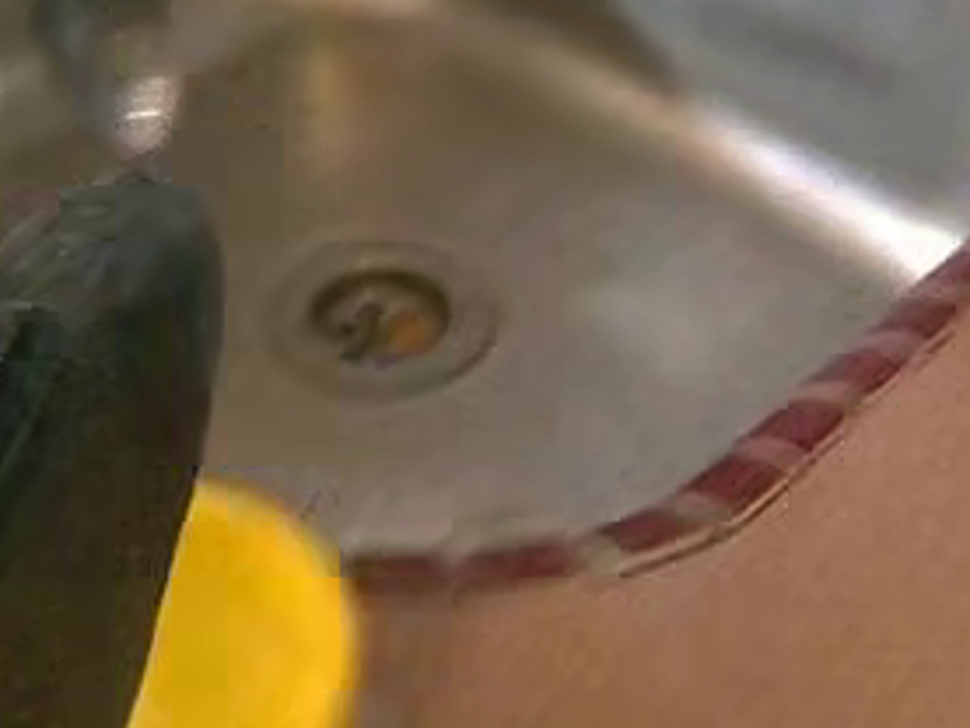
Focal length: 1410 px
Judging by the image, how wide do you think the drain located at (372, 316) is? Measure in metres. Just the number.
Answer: 0.080
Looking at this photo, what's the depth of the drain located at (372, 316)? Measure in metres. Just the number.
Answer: 0.505
